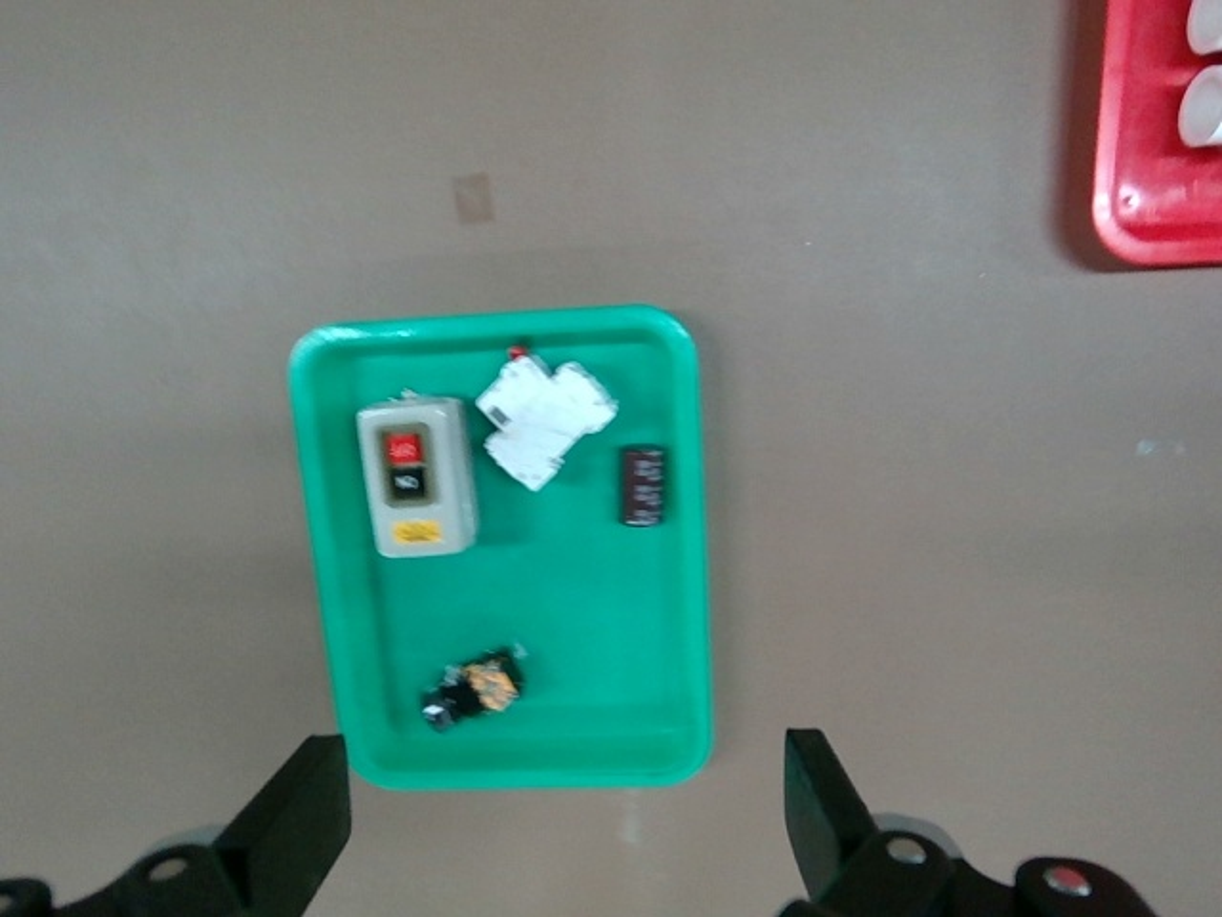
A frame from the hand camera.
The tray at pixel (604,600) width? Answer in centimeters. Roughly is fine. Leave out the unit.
26
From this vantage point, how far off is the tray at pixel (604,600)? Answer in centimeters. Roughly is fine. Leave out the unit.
52
